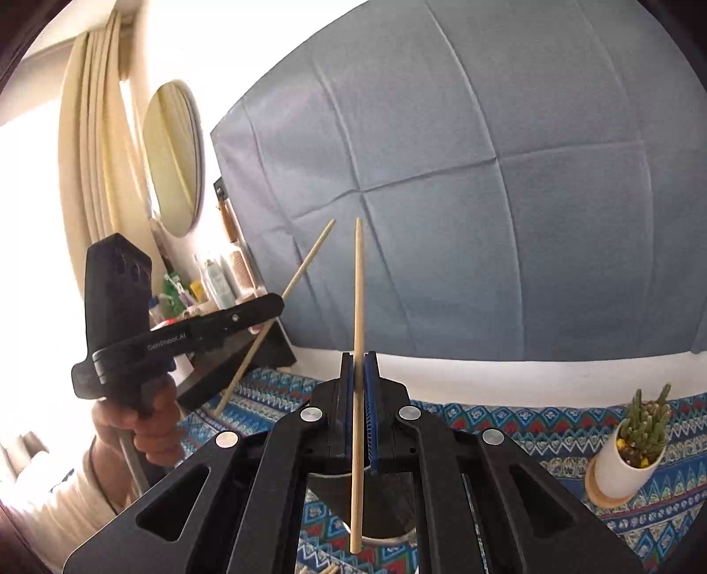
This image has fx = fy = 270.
The dark round cup located at 393,512 and the patterned blue tablecloth located at 508,424: distance? Answer in m.
0.205 m
The point at 185,254 and the point at 380,260: distance? Answer in m.
0.849 m
The point at 265,264 and the point at 522,315: distance? Answer in m.
0.555 m
The point at 541,213 and the point at 168,101: distance? Answer in m.
1.028 m
Please report the distance between the lens and the dark round cup located at 393,512. Answer in m.
0.171 m
Hey, which is nearer the camera, the patterned blue tablecloth located at 508,424 or the point at 342,311?
the patterned blue tablecloth located at 508,424
